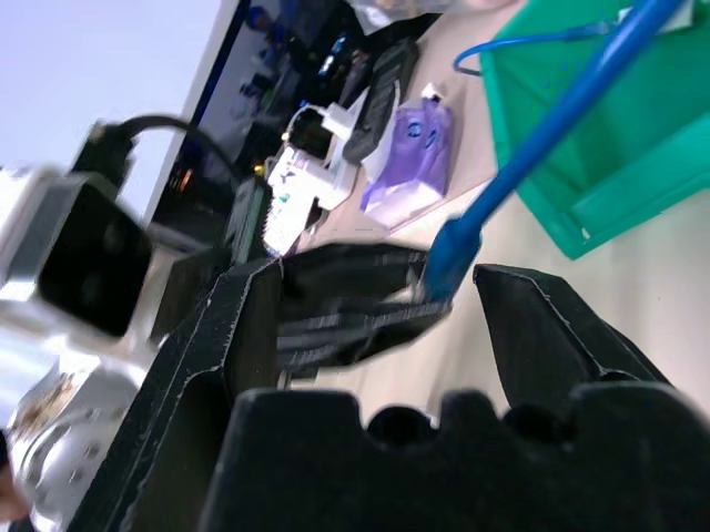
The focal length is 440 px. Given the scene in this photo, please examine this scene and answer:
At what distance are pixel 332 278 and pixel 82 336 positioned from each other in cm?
7.6

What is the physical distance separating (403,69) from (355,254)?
54.9 centimetres

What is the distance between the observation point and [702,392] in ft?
0.595

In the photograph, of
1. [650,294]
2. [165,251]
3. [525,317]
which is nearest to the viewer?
[525,317]

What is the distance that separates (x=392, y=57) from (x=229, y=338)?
0.667m

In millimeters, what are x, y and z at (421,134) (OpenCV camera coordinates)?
(73, -130, 443)

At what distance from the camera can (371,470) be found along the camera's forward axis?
1.97 inches

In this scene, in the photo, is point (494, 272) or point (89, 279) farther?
point (89, 279)

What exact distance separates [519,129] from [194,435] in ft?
0.827

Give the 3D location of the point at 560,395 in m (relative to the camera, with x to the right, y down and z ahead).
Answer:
(0.034, 0.021, 0.069)

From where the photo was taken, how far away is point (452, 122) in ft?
1.508

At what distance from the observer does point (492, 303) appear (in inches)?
3.97

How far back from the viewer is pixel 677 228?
0.708 ft

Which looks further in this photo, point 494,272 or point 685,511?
point 494,272

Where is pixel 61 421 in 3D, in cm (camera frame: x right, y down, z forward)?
(-12.5, 6.9, 18.9)

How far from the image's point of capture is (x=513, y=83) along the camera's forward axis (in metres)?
0.289

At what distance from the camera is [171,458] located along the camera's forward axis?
2.53 inches

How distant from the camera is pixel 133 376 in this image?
0.157 m

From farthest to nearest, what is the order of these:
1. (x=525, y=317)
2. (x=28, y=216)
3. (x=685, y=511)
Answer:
(x=28, y=216), (x=525, y=317), (x=685, y=511)

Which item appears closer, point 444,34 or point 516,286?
point 516,286

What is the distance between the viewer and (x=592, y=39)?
0.882 ft

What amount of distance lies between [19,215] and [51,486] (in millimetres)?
145

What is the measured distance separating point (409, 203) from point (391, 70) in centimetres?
29.9
